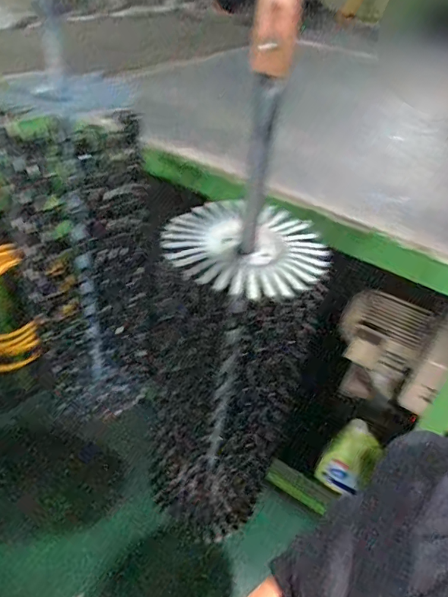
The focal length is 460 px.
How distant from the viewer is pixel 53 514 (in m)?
1.46

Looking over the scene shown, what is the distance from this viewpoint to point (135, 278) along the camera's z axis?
0.84 meters

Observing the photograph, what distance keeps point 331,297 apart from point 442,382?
14.37 inches

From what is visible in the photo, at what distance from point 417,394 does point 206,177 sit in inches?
31.06

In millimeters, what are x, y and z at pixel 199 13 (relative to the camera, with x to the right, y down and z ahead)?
(-119, -1377, 2235)

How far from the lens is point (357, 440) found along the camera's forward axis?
1304 millimetres

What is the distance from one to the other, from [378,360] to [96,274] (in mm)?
938

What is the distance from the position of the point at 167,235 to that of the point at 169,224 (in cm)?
3.7

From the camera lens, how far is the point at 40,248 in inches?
29.81

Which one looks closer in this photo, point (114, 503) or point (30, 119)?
point (30, 119)

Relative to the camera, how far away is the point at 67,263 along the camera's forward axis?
0.78m

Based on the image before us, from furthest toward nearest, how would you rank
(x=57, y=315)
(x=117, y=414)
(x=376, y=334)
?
(x=376, y=334) > (x=117, y=414) > (x=57, y=315)

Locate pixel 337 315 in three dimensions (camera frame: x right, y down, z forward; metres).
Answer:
(0.330, 0.049, 1.351)

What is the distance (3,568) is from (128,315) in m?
1.05

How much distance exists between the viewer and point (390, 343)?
1.38 metres

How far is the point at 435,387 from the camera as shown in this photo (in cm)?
120.9

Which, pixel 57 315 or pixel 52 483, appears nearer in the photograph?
pixel 57 315

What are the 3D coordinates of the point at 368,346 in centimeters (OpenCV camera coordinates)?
(43.2, 14.4, 139.1)

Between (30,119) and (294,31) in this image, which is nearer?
(294,31)

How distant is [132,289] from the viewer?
85.6 centimetres

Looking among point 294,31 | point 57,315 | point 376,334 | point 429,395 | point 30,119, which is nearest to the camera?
point 294,31

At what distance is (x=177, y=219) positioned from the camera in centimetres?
64.5

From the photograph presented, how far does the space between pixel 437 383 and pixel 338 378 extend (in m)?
0.30
